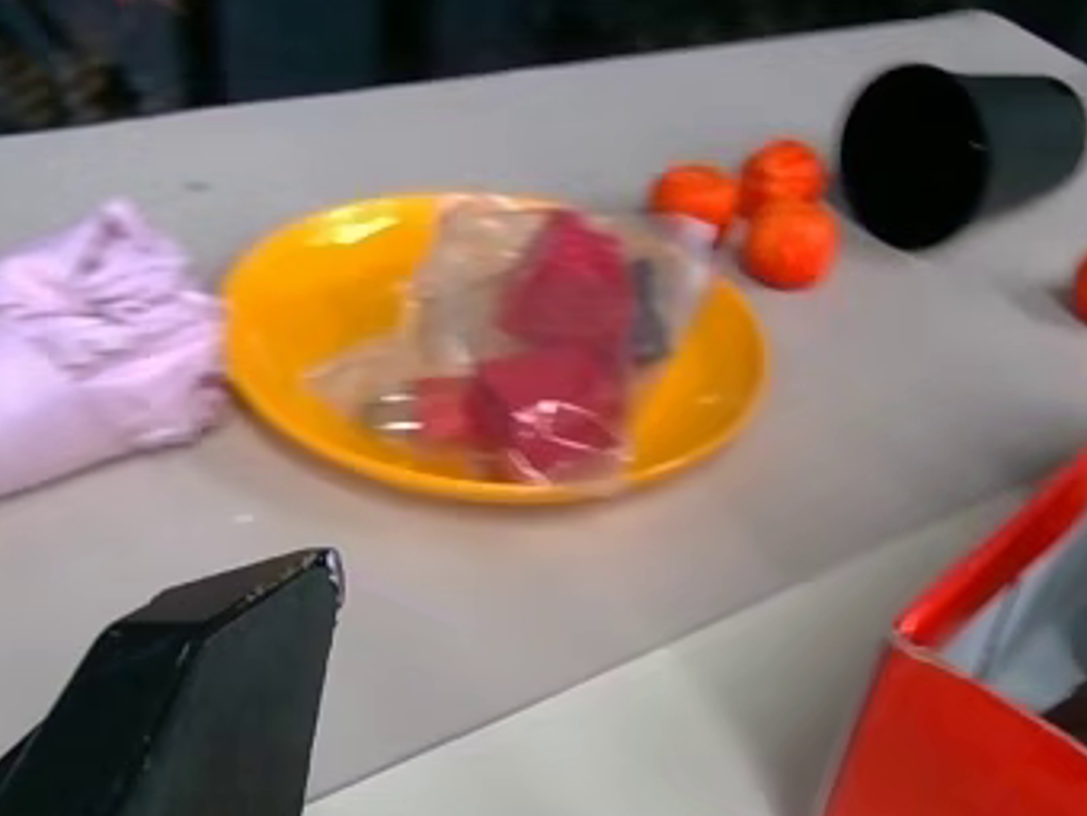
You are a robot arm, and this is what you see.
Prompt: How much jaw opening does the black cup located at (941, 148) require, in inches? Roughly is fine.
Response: 3 inches.

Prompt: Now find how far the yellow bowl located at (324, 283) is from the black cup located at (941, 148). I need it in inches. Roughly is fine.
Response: 12 inches.

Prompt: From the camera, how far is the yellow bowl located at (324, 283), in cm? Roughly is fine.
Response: 47 centimeters.

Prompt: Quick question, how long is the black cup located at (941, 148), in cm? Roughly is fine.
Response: 11 centimeters.

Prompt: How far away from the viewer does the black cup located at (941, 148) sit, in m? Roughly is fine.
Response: 0.59 meters.

